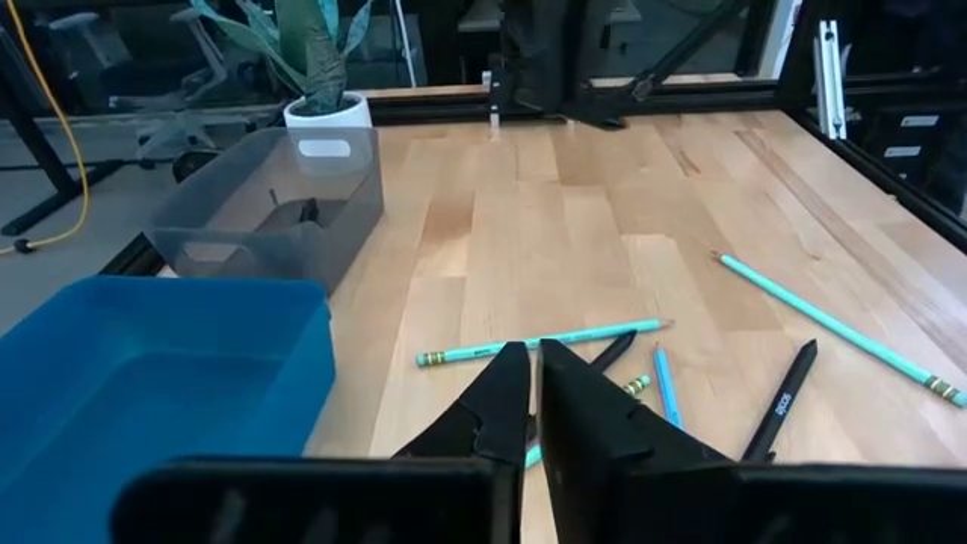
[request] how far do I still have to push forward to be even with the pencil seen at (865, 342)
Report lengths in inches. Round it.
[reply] 8
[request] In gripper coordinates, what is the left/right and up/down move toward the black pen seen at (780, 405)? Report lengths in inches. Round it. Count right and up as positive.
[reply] (+7, -5)
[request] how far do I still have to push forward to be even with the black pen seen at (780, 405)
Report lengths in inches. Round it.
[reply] 6
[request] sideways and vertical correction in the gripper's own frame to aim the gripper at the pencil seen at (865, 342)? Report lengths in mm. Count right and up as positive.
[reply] (+247, -100)
